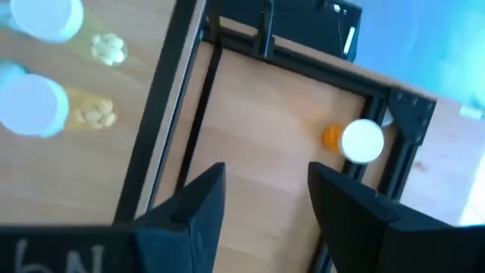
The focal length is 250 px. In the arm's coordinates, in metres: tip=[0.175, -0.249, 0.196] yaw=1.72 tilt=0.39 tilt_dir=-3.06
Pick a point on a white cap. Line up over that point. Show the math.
White cap: pixel (49, 19)
Going straight down, the gripper lands at: (244, 154)
Gap right in the picture ≈ -0.124 m
Gap up in the picture ≈ 0.088 m
Picture right, in the arm's axes = (cos(yaw), sin(yaw)) = (cos(1.72), sin(1.72)) = (-0.149, 0.989)
Picture up, in the arm's axes = (-sin(yaw), cos(yaw)) = (-0.989, -0.149)
Move = gap right × picture right + gap up × picture up = -0.124 × (-0.149, 0.989) + 0.088 × (-0.989, -0.149) = (-0.069, -0.136) m
New position = tip + move = (0.175, -0.249) + (-0.069, -0.136) = (0.106, -0.385) m
Length of the move = √((-0.069)² + (-0.136)²) = 0.153 m
Lined up before the move (within 0.02 m)? 0.153 ≥ 0.02, so no
